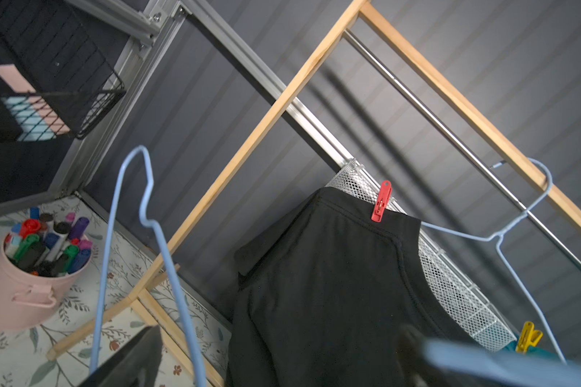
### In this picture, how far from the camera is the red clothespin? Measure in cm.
33.8 cm

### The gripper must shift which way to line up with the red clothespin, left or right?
Right

